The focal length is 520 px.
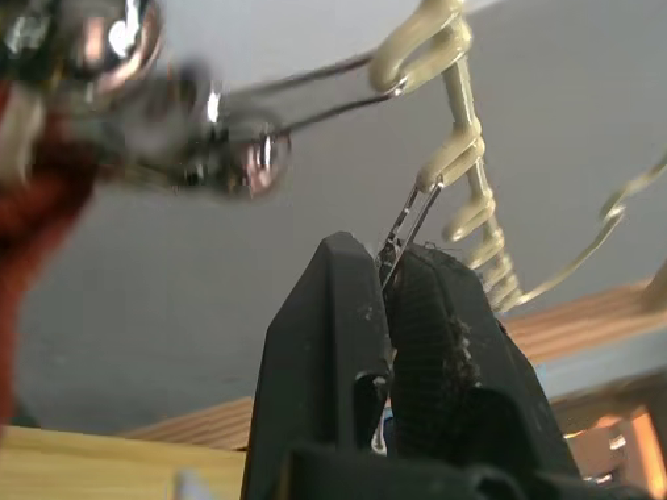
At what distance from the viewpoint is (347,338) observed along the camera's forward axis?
6.6 cm

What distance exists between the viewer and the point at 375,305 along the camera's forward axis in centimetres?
7.2

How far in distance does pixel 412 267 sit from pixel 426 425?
2.7 cm

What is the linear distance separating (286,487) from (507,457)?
1.11 inches

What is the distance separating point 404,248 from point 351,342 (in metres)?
0.032

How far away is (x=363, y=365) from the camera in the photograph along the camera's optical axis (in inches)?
2.53

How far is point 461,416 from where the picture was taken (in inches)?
2.54

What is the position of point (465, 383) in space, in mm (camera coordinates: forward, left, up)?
(64, -16, -16)

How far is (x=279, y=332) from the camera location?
7.4cm

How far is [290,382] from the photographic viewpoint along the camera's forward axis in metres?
0.066

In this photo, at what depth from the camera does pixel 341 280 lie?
0.074 metres

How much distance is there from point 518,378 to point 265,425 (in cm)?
3.2

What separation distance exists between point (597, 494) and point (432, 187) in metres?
0.069

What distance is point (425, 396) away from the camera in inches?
2.75

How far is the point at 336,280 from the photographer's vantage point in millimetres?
74

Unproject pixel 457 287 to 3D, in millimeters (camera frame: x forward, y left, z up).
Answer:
(78, -18, -6)

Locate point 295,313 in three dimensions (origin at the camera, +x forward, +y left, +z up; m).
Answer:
(0.075, 0.005, -0.009)
